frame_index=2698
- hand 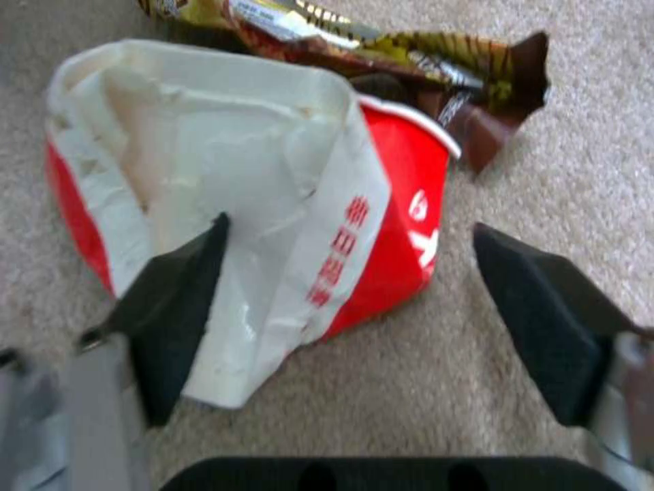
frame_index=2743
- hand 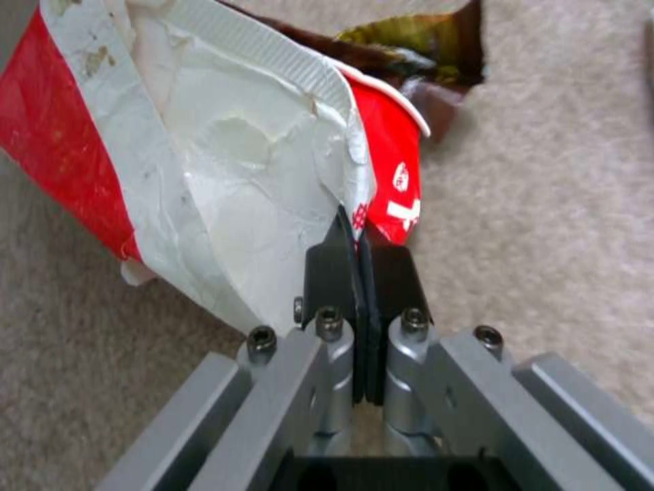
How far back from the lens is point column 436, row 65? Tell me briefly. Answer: About 191 mm from the camera.
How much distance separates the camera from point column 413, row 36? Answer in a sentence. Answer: The depth is 194 mm.
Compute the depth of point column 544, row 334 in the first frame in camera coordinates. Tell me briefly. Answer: Estimated at 93 mm.
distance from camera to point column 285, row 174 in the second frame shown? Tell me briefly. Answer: 164 mm, roughly.
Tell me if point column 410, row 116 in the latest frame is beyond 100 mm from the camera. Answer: Yes
